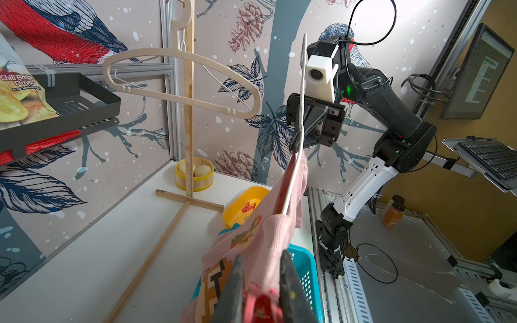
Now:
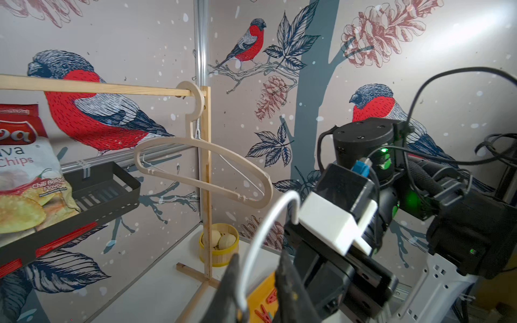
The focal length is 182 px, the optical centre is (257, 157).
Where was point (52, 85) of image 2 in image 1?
out of view
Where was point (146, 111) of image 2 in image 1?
[105, 21]
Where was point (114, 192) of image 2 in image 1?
[86, 106]
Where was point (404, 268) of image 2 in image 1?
[342, 182]
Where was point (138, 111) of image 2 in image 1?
[95, 19]
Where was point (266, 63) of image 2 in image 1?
out of view
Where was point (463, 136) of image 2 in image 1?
[395, 77]
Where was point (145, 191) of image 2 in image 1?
hidden
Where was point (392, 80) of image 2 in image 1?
[355, 22]
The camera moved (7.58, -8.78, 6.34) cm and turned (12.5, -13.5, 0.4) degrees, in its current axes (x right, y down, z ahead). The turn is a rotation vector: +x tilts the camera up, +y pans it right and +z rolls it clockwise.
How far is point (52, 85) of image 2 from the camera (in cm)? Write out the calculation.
In image 1: out of view, so can't triangulate
Estimated depth ≈ 19.2 cm
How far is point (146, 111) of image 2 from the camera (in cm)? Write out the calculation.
In image 1: (105, 21)
Lens distortion: small, but non-square pixels can throw off triangulation
Estimated depth ≈ 61.5 cm
